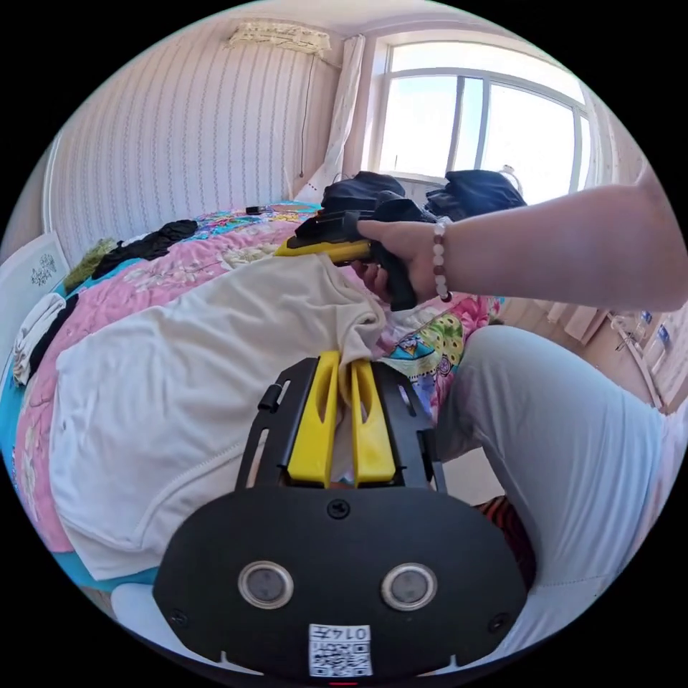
Tell me how far into the scene the point at x=481, y=203 sits, measured from the camera. Report lengths in m. Answer: 0.392
From where the camera is, is the point at x=439, y=389 the more distant one compared to the point at x=297, y=217? Write 1 for yes and 0 for no. Answer: 0
What's the depth to the point at x=302, y=428? Report lengths in m. Answer: 0.075
Which is nearer to us in this shot, the point at x=483, y=388 or the point at x=184, y=251? Answer: point at x=483, y=388
